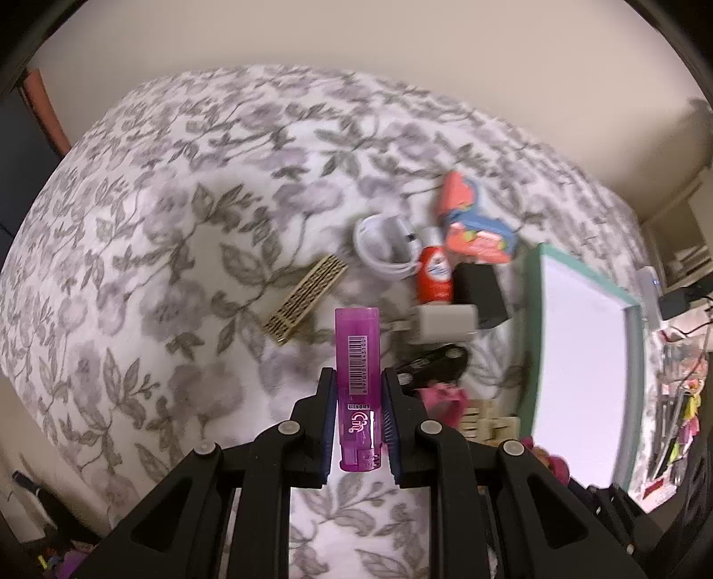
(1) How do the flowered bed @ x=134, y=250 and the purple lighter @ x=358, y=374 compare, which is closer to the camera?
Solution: purple lighter
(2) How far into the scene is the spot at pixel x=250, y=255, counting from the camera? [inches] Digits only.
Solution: 8.8
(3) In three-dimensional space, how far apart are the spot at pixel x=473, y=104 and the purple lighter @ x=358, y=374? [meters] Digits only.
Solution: 0.500
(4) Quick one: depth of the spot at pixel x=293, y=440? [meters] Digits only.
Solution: 0.073
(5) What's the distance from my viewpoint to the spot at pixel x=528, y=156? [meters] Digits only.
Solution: 0.326
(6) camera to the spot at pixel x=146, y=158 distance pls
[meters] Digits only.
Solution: 0.257
